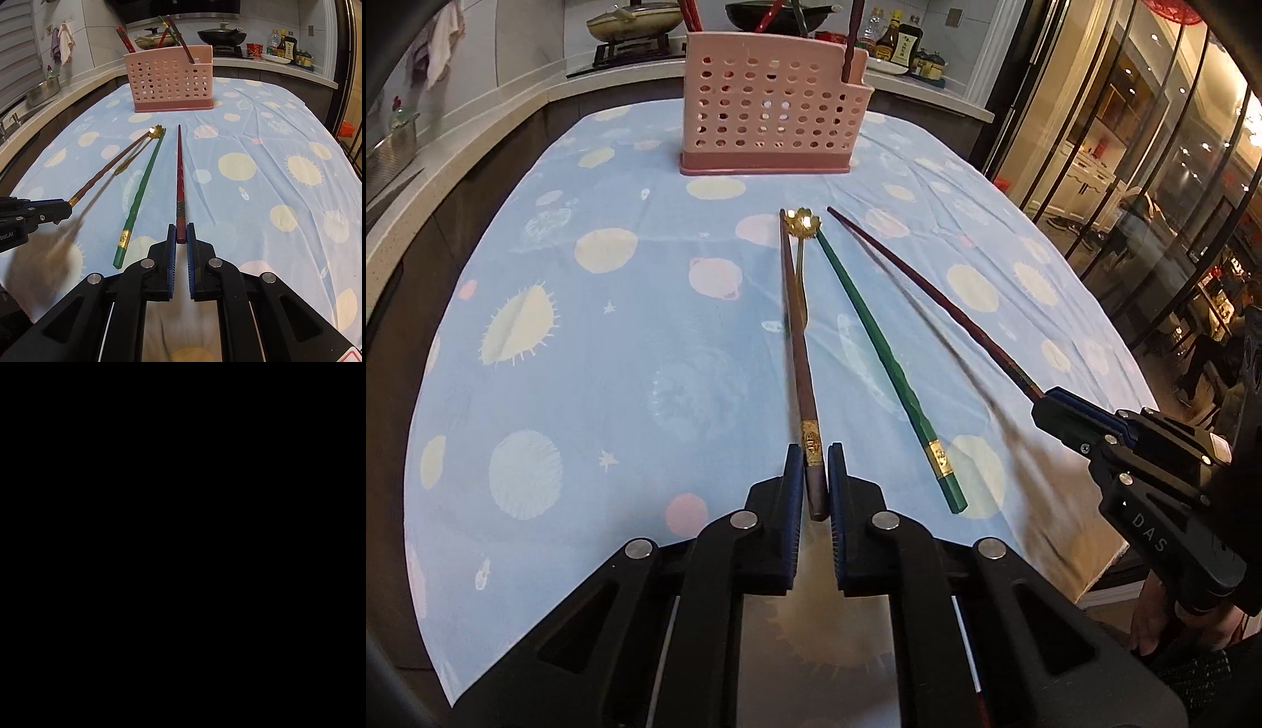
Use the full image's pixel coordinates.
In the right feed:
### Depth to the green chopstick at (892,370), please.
7.5 inches.

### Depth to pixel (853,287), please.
8.8 inches.

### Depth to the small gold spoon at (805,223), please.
9.6 inches.

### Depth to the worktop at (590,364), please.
6.2 inches.

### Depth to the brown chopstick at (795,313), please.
7.7 inches.

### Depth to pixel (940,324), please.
8.9 inches.

